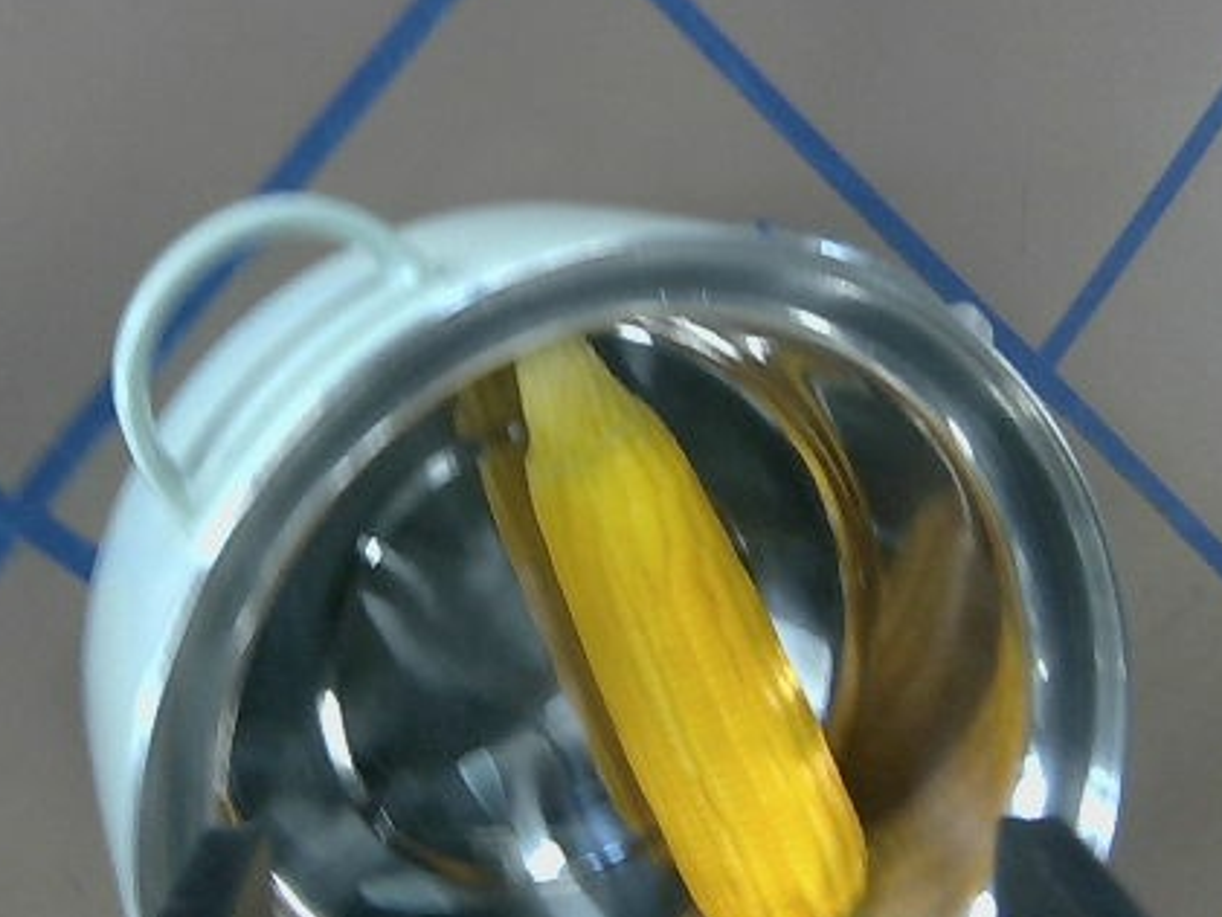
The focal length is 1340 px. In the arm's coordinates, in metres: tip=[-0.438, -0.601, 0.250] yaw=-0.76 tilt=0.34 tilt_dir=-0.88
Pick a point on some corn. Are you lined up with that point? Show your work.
Corn: pixel (721, 735)
Where the gripper would land: (283, 472)
Error right in the picture ≈ 0.092 m
Error up in the picture ≈ -0.056 m
Picture right, in the arm's axes = (cos(yaw), sin(yaw)) = (cos(-0.76), sin(-0.76)) = (0.725, -0.689)
Picture up, in the arm's axes = (-sin(yaw), cos(yaw)) = (0.689, 0.725)
Move = error right · picture right + error up · picture up = 0.092 · (0.725, -0.689) + (-0.056) · (0.689, 0.725) = (0.028, -0.104) m
Goal = tip + move = (-0.438, -0.601) + (0.028, -0.104) = (-0.410, -0.705) m
Length of the move = √(0.028² + (-0.104)²) = 0.108 m
Lined up (within 0.02 m)? 0.108 ≥ 0.02, so no
